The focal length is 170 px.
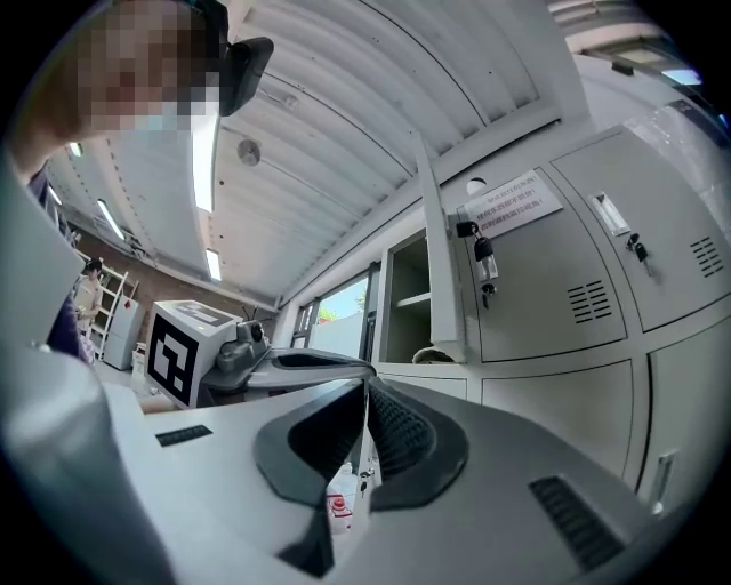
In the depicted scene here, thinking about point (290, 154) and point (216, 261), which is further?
point (216, 261)

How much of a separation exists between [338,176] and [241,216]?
1.498m

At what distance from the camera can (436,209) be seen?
17.7cm

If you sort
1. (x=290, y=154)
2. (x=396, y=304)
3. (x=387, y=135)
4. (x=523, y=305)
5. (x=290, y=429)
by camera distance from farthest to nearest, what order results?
(x=290, y=154)
(x=387, y=135)
(x=396, y=304)
(x=523, y=305)
(x=290, y=429)

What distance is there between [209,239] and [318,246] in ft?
6.859

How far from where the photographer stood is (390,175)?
1358mm

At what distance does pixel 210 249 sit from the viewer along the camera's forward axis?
6.971ft

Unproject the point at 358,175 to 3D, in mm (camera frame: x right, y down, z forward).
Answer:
(-70, -1061, 1391)

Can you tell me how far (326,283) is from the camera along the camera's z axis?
279.5 cm

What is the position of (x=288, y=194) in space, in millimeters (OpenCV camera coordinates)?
(-832, -1049, 1624)

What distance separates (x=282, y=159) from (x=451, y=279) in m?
1.836

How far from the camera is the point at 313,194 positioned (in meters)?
1.617

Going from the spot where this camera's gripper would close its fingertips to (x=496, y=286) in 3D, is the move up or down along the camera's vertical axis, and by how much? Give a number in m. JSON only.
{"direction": "up", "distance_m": 0.065}

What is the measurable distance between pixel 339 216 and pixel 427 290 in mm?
1504

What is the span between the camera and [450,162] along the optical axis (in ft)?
3.384

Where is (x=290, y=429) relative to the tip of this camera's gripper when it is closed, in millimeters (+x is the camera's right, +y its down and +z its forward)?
(-19, -6, -59)

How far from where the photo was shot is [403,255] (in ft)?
2.151

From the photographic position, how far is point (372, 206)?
170.3 cm

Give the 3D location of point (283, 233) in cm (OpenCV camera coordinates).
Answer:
(-113.4, -81.2, 219.3)

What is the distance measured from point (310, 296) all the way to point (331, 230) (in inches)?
67.09

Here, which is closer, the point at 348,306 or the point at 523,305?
the point at 523,305

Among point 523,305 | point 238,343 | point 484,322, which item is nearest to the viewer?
point 238,343

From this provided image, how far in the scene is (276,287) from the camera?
155.79 inches

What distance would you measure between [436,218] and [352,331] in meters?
1.977

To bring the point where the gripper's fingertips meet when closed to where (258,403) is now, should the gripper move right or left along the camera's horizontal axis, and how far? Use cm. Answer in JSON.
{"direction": "left", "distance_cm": 3.9}

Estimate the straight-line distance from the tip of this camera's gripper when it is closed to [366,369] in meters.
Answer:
0.039

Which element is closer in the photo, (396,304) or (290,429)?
(290,429)
